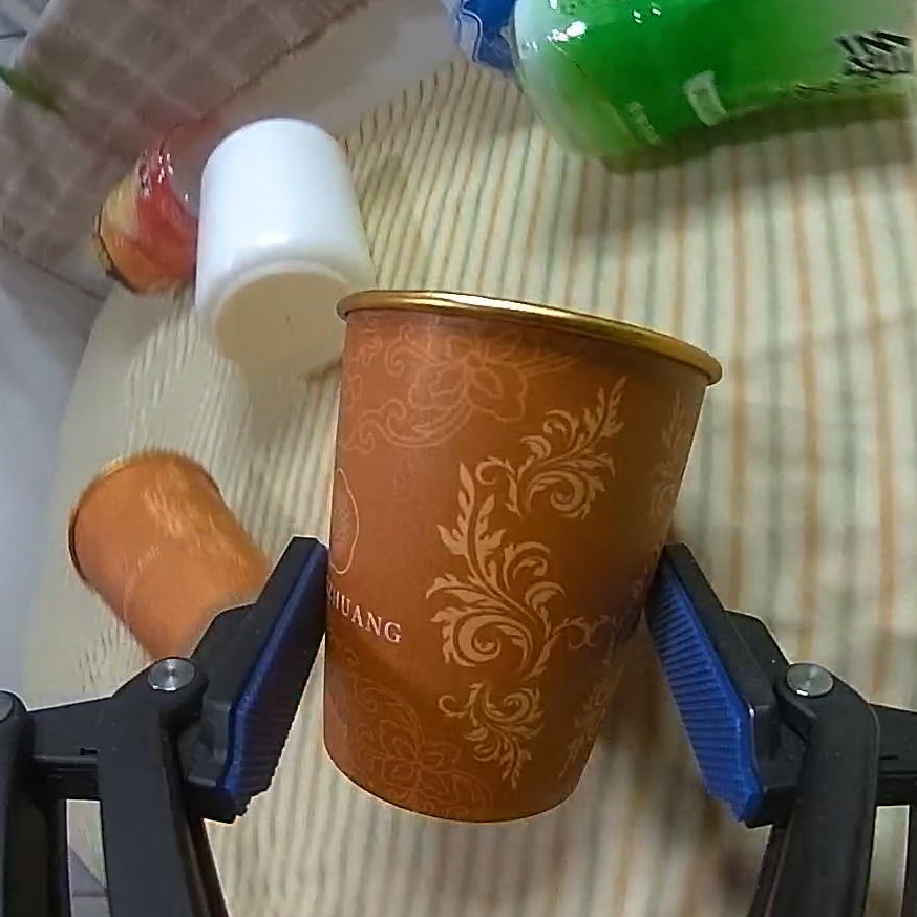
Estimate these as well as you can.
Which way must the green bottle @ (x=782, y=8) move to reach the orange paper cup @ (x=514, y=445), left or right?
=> Left
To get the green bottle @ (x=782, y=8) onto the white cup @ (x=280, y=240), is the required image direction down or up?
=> Down
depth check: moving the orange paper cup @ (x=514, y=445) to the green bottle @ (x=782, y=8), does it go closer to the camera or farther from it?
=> Farther
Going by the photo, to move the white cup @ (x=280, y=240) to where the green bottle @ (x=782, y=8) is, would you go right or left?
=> Right
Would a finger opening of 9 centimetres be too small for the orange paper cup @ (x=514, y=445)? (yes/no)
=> No
